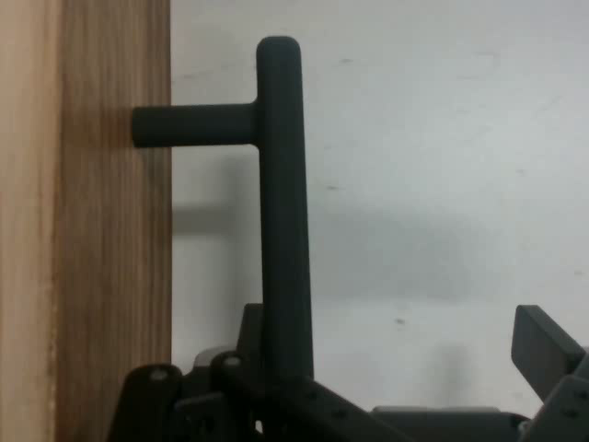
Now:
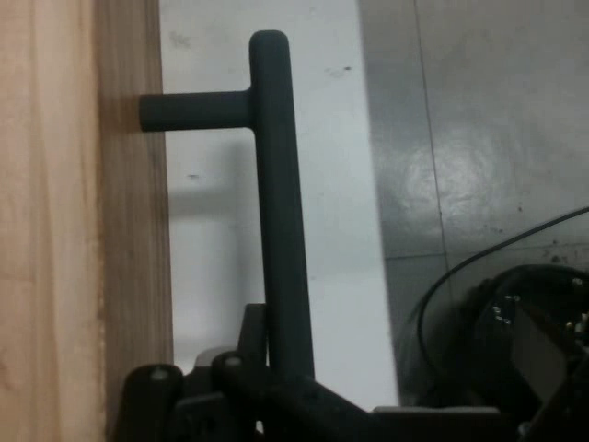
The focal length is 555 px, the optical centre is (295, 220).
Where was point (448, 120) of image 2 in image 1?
out of view
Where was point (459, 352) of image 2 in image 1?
out of view
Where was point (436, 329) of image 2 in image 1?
out of view
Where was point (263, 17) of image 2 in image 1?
out of view
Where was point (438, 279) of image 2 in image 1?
out of view
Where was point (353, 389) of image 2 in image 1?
out of view
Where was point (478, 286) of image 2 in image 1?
out of view
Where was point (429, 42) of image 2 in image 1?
out of view
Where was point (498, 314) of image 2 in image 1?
out of view
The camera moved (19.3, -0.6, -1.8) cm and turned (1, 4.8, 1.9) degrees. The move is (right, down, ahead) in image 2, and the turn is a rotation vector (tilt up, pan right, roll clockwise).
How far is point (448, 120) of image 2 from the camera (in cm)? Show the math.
Same point in image 1: out of view, so can't triangulate
Depth ≈ 99.1 cm
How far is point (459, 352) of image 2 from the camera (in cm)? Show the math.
Same point in image 1: out of view, so can't triangulate
Depth ≈ 81.5 cm
